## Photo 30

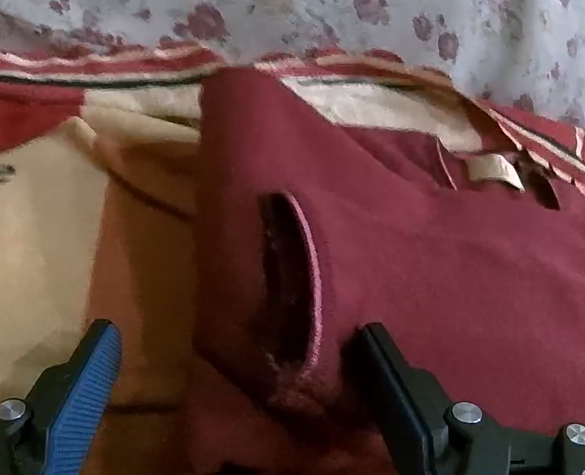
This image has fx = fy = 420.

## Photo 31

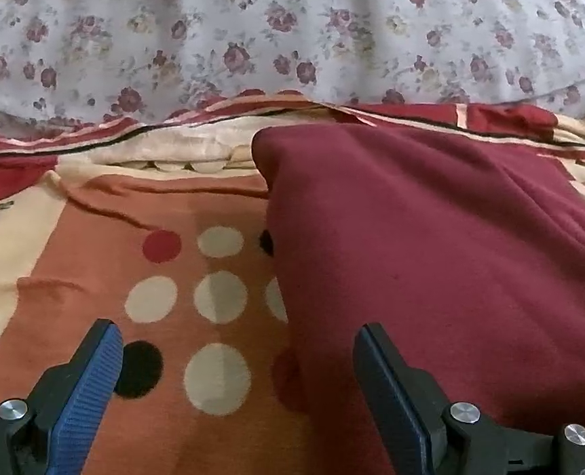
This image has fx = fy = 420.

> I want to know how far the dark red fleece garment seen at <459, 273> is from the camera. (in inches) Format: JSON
{"answer_in": 6.2}
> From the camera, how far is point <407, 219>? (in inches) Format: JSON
{"answer_in": 7.1}
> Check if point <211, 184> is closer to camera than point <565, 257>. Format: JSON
{"answer": false}
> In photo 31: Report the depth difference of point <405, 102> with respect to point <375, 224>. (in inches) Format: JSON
{"answer_in": 8.6}
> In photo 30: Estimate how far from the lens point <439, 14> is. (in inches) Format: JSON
{"answer_in": 10.2}
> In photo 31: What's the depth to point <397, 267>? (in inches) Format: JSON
{"answer_in": 6.2}
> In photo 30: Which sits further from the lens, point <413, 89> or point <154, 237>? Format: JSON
{"answer": "point <413, 89>"}
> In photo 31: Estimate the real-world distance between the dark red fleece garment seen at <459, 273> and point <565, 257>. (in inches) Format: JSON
{"answer_in": 2.5}
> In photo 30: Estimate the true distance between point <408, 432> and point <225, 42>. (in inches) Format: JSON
{"answer_in": 9.6}
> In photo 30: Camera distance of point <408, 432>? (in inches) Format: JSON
{"answer_in": 3.1}
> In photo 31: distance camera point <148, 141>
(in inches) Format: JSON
{"answer_in": 13.7}
